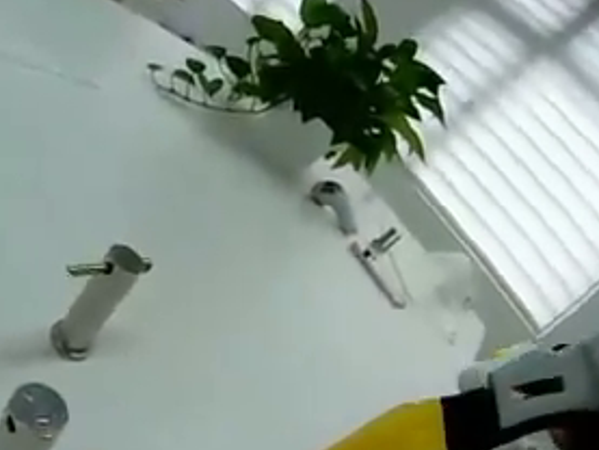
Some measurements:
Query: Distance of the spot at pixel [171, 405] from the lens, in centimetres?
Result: ~24.2 centimetres.
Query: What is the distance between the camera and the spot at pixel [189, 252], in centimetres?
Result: ~39.5 centimetres.
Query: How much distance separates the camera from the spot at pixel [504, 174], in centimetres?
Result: ~224.8 centimetres.
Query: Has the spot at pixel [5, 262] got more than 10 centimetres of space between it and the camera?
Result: Yes.
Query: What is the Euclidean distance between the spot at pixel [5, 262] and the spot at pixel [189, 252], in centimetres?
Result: ~18.6 centimetres.
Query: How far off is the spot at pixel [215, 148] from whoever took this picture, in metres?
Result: ~0.688 metres.
